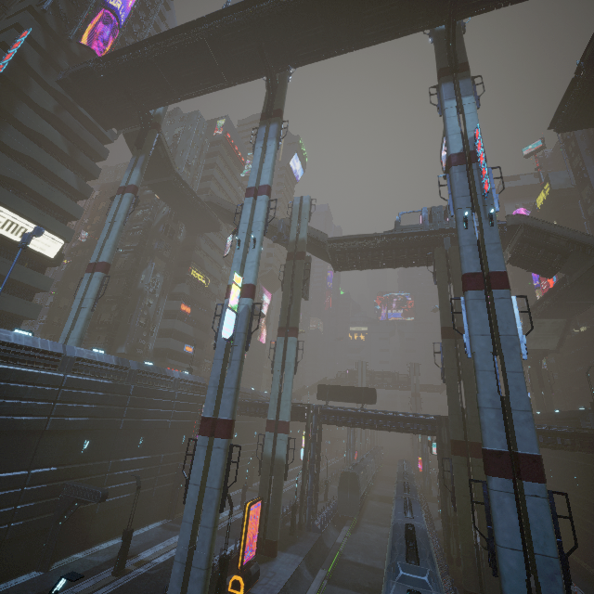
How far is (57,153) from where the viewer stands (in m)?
33.0

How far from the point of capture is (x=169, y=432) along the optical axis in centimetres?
3069

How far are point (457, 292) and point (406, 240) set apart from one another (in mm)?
8340

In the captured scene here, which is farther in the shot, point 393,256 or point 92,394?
point 393,256

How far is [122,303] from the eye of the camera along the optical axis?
40.1 meters

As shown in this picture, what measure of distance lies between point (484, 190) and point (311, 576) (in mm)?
30781

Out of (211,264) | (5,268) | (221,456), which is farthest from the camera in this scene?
(211,264)

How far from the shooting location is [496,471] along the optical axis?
13203 millimetres

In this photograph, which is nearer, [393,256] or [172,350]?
[393,256]

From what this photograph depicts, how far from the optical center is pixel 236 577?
18.9m

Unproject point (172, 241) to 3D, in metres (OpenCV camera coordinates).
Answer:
(-19.81, -8.76, 47.12)

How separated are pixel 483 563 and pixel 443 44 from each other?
128 ft

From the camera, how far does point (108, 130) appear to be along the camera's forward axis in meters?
36.0

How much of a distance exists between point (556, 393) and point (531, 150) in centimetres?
5017

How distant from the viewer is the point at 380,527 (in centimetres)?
3666

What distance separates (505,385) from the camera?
14.7 metres

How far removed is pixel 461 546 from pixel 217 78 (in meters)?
44.5

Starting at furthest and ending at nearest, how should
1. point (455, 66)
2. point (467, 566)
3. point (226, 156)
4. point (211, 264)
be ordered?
point (226, 156)
point (211, 264)
point (455, 66)
point (467, 566)

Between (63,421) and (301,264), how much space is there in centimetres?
2436

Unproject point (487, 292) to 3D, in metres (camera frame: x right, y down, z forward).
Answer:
(10.71, -0.23, 16.67)

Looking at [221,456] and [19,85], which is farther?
[19,85]

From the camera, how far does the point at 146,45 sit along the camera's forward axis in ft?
92.3

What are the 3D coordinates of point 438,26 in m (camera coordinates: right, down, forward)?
(11.83, -22.62, 24.83)
